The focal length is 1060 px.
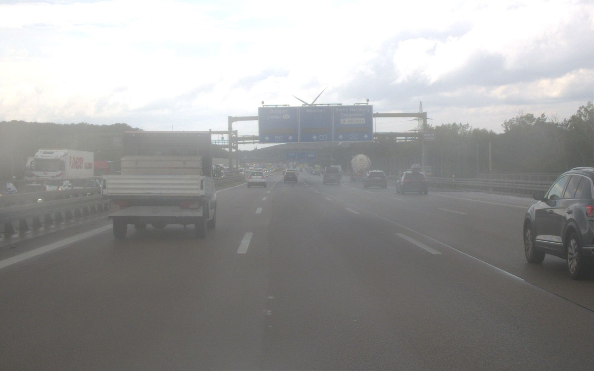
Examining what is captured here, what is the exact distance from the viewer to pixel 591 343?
9233 mm

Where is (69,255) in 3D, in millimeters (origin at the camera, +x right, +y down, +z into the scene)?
(-3885, 1265, 18252)

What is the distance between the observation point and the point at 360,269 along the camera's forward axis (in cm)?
1581

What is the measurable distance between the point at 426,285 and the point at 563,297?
1962 mm

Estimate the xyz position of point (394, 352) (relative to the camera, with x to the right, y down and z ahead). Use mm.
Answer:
(835, 1421, 8893)

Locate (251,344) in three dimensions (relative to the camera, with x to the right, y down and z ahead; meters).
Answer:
(-0.37, 1.39, 9.08)

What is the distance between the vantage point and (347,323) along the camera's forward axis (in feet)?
33.7

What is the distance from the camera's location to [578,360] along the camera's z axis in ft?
27.8

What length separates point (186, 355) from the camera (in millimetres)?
8551

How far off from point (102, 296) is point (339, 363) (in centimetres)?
486

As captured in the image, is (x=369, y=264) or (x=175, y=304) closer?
(x=175, y=304)

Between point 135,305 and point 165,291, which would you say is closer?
point 135,305

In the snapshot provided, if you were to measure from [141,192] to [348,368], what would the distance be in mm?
12342

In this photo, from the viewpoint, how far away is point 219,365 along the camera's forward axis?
825 cm

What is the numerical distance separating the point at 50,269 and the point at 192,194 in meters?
4.63

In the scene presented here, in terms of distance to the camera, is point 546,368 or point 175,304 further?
point 175,304

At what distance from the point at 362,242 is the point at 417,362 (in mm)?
13122

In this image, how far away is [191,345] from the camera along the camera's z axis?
9.00 m

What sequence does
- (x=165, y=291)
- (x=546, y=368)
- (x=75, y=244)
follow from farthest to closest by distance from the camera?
(x=75, y=244)
(x=165, y=291)
(x=546, y=368)

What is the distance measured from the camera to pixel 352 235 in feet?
77.6

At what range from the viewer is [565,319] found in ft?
35.4

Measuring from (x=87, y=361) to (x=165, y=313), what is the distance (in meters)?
2.85

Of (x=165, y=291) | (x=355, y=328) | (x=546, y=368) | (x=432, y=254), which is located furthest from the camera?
(x=432, y=254)
